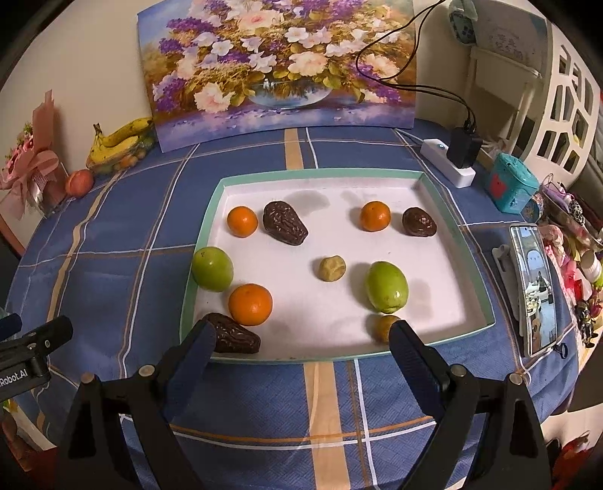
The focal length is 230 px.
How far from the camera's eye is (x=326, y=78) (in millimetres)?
356

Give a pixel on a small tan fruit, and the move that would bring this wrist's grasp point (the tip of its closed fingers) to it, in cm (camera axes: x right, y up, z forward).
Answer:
[332,268], offset (2.8, 2.8, 8.3)

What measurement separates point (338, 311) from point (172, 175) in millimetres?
371

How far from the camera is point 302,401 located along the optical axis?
0.16 metres

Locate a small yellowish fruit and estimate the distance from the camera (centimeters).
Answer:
(383, 327), 18.3 centimeters

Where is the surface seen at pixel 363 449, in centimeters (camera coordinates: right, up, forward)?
(5.1, -15.4, 13.3)

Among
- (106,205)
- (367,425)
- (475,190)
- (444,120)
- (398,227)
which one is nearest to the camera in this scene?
(367,425)

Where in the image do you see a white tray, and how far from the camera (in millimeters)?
(456, 241), 227 millimeters

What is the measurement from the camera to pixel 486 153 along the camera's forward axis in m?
0.38

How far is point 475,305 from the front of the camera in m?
0.19

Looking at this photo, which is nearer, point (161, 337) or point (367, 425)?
point (367, 425)

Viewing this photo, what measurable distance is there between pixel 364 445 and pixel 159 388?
165 mm

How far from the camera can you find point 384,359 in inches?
7.12

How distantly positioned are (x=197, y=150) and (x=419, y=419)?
54.5 centimetres

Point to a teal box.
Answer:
[513, 186]

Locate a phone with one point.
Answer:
[535,290]

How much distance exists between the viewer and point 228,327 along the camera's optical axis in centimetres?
18.0

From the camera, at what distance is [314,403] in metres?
0.16

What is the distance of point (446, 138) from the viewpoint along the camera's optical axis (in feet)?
1.39

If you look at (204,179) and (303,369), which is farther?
(204,179)

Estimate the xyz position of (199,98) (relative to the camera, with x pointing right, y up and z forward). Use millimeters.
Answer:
(-209, 331, 361)

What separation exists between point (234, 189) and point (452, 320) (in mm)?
313
